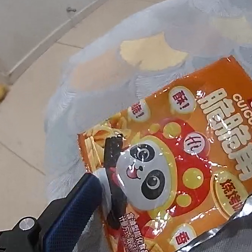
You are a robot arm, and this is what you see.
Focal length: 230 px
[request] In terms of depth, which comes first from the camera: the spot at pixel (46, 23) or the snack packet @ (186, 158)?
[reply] The snack packet @ (186, 158) is closer to the camera.
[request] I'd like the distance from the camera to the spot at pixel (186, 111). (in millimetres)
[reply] I'd estimate 116 mm.
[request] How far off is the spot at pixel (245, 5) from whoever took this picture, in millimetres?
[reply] About 216 mm from the camera.
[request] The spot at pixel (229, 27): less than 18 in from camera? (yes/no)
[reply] Yes
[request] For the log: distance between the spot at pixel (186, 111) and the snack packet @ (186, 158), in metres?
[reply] 0.025 m
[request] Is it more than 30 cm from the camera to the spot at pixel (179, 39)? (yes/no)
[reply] No
